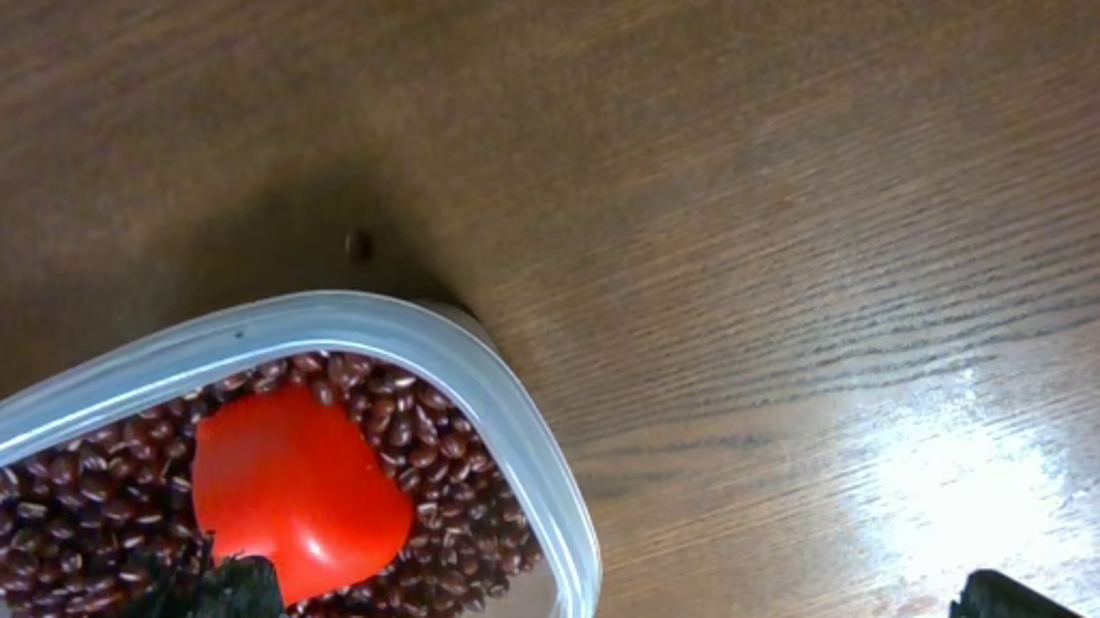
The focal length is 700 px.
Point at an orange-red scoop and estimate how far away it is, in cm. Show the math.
Position in the image: (301, 505)
Opposite edges: (223, 409), (353, 582)
Size in pixels = √((353 - 223)² + (582 - 409)²) = 216 px
Real size ≈ 5.5 cm
Depth = focal length · real size / size in pixels = 700 · 5.5 / 216 = 17.8 cm
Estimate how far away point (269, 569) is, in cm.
9.2
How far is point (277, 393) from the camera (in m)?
0.17
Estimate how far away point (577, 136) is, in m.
0.20
